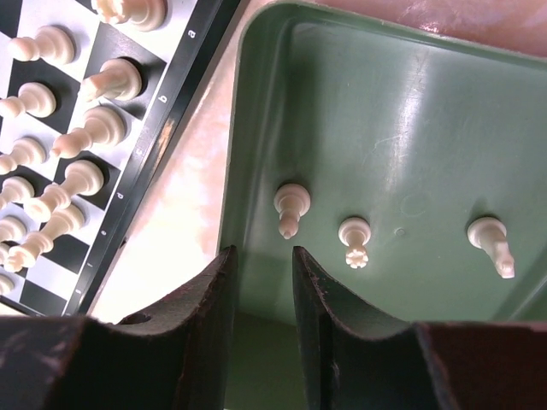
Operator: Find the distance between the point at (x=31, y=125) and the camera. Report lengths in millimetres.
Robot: Approximately 168 millimetres.
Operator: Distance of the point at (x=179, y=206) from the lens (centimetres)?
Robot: That's 20 centimetres.
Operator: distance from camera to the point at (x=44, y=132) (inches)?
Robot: It's about 7 inches away.
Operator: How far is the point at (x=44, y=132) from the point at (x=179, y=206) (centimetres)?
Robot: The distance is about 8 centimetres.
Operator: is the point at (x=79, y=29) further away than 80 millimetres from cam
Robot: Yes.
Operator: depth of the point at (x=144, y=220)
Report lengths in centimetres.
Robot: It's 21 centimetres away.
